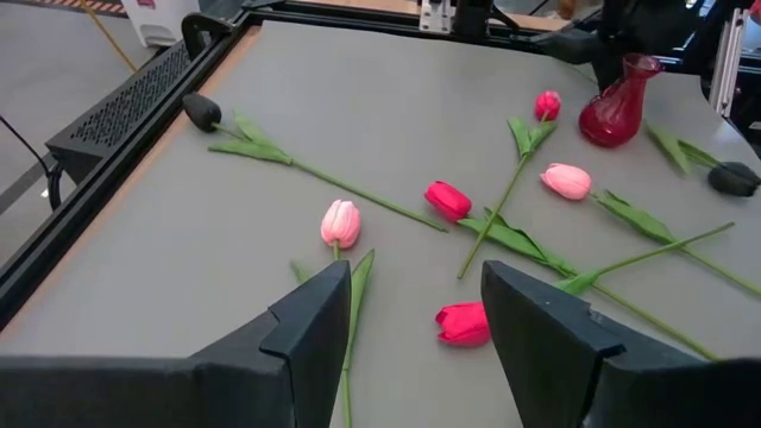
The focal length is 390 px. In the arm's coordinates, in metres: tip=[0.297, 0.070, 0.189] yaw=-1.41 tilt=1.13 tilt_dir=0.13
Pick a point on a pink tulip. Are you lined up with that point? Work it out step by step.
Pink tulip: at (340, 221)
Where the gripper would land, going straight down: below the picture
Gap right in the picture ≈ -0.040 m
Gap up in the picture ≈ 0.174 m
Picture right, in the arm's axes = (cos(yaw), sin(yaw)) = (cos(-1.41), sin(-1.41)) = (0.160, -0.987)
Picture up, in the arm's axes = (-sin(yaw), cos(yaw)) = (0.987, 0.160)
Move = gap right × picture right + gap up × picture up = -0.040 × (0.160, -0.987) + 0.174 × (0.987, 0.160) = (0.165, 0.067) m
New position = tip + move = (0.297, 0.070) + (0.165, 0.067) = (0.462, 0.137) m
Distance to move = √(0.165² + 0.067²) = 0.178 m
Lined up (within 0.02 m)? 0.178 ≥ 0.02, so no
